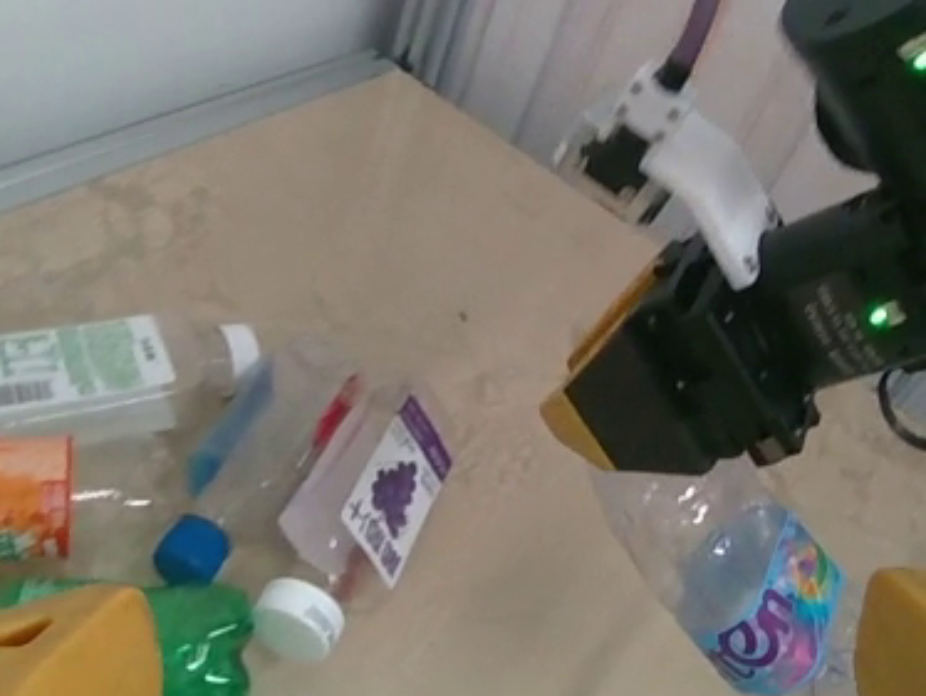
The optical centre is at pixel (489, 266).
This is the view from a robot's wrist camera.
Q: Suppose the camera sits at the origin with axes x right, y forward, z up. Where, in inches, is the blue label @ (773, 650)?
A: (4.3, 14.6, -5.8)
Q: Output the position of the green bottle relative to the camera: x, y, z in inches, axes x right, y forward, z up.
A: (-4.9, 16.2, -6.0)
